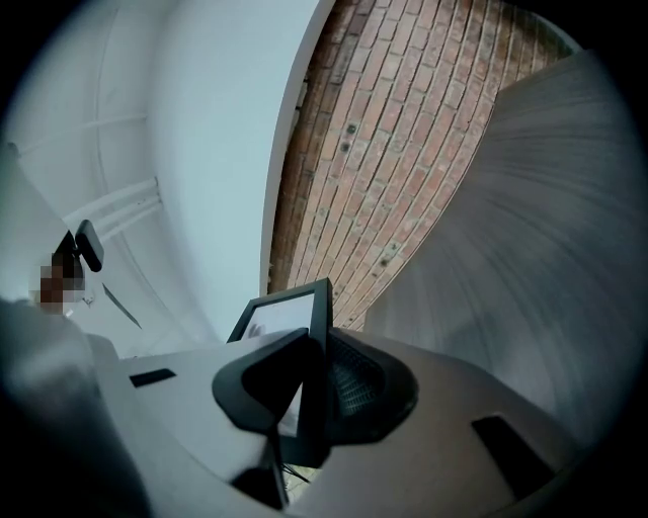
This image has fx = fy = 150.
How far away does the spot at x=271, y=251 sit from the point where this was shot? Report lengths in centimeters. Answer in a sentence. The depth is 95.7 cm.
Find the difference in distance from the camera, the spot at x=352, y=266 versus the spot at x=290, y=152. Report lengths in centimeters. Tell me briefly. Just about 18.6 cm.
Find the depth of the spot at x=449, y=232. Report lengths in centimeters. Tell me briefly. 40.5 cm, roughly.
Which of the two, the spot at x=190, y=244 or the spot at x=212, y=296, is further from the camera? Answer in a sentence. The spot at x=212, y=296 lies farther out.
